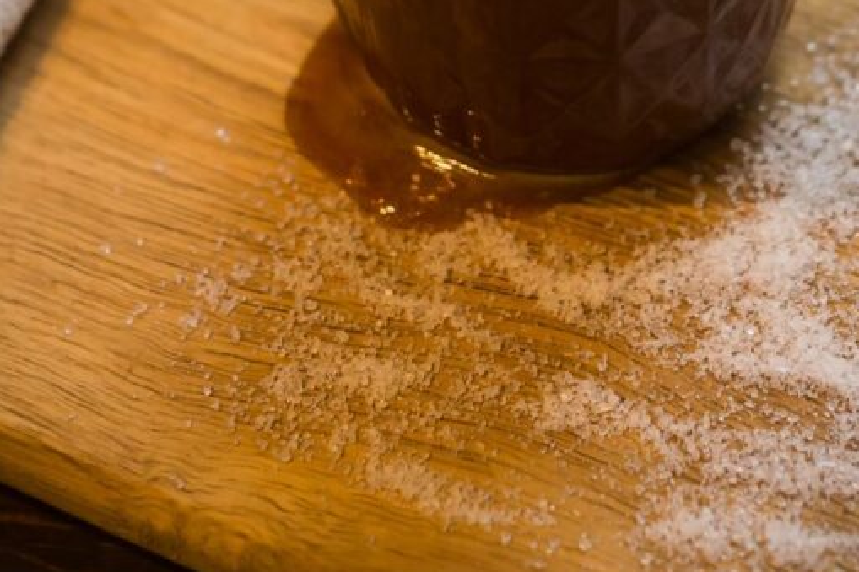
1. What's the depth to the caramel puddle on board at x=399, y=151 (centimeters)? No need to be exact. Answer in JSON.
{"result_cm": 41}
